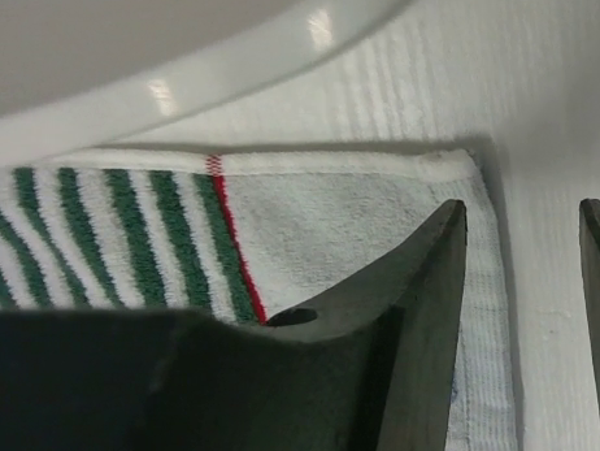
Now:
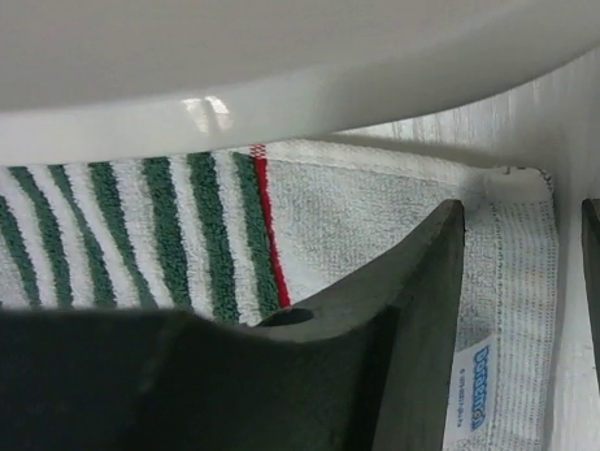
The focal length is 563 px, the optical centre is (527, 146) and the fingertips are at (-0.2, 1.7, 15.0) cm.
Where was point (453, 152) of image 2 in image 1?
[388, 145]
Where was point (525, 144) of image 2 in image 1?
[451, 128]
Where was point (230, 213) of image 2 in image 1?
[198, 232]
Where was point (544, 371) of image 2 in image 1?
[503, 339]
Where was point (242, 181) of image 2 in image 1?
[204, 200]
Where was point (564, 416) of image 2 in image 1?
[531, 385]
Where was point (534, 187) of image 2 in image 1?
[462, 165]
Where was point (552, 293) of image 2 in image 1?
[497, 263]
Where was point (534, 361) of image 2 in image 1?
[493, 331]
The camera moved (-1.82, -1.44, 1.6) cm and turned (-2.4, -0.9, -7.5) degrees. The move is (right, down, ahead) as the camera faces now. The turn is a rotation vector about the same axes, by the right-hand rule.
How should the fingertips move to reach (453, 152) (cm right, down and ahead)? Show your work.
Same point in image 1: (388, 145)
Lens distortion: small
With the camera's turn undone = (388, 145) rotated by (2.4, 0.9, 7.5) degrees = (400, 104)
Disparity in x = 400 − 453 = -53 px
Pixels from centre = 400 − 527 = -127 px
Depth = (focal length × move right − pixels from centre × move ahead) / disparity = (563 × (-1.82) − (-127) × 1.6) / (-53) = (-1024.66 − (-203.2)) / (-53) = -821.46 / (-53) = 15.5 cm
Right of the camera = (x − centre x) × depth / focal length = (453 − 527) × 15.5 / 563 = -2.0 cm
Down from the camera = (y − centre y) × depth / focal length = (152 − 146) × 15.5 / 563 = 0.2 cm
Offset = (right, down, depth) − fingertips = (-2.0, 0.2, 15.5) − (-0.2, 1.7, 15.0) = (-1.8, -1.5, 0.5) cm
Between the fingers? maybe
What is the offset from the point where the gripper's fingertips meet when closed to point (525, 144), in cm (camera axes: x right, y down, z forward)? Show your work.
Same point in image 1: (451, 128)
Lens distortion: small
With the camera's turn undone = (451, 128) rotated by (2.4, 0.9, 7.5) degrees = (464, 95)
Disparity in x = 464 − 525 = -61 px
Pixels from centre = 464 − 527 = -63 px
Depth = (focal length × move right − pixels from centre × move ahead) / disparity = (563 × (-1.82) − (-63) × 1.6) / (-61) = (-1024.66 − (-100.8)) / (-61) = -923.86 / (-61) = 15.1 cm
Right of the camera = (x − centre x) × depth / focal length = (525 − 527) × 15.1 / 563 = -0.1 cm
Down from the camera = (y − centre y) × depth / focal length = (144 − 146) × 15.1 / 563 = -0.1 cm
Offset = (right, down, depth) − fingertips = (-0.1, -0.1, 15.1) − (-0.2, 1.7, 15.0) = (0.1, -1.8, 0.1) cm
Between the fingers? maybe
